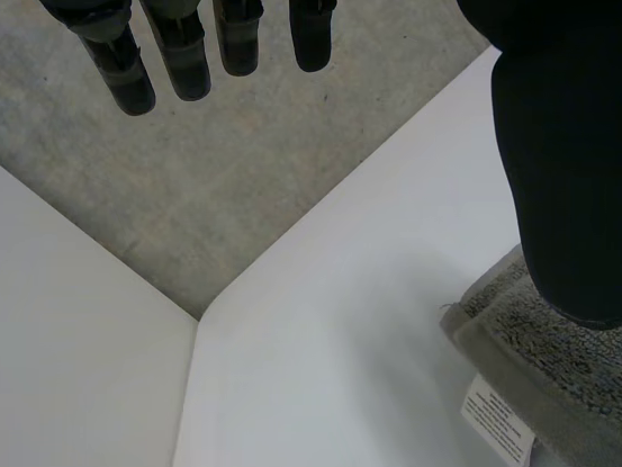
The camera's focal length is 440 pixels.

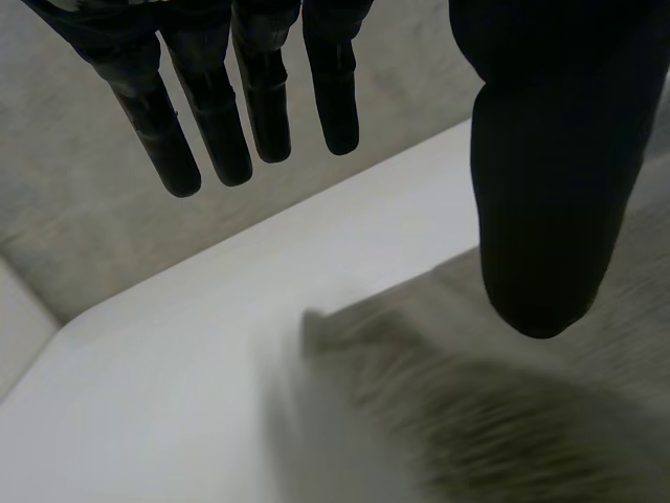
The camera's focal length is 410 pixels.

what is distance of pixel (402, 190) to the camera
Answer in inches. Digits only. 18.9
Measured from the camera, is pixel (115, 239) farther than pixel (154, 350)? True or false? true
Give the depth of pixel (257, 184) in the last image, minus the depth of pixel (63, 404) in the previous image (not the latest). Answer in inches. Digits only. 9.5
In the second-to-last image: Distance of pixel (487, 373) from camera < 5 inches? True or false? false
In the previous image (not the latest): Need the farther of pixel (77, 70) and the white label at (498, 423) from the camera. pixel (77, 70)
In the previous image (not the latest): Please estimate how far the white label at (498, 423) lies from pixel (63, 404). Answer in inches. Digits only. 13.6
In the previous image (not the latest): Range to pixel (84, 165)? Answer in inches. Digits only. 22.9
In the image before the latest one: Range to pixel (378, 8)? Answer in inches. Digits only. 22.1
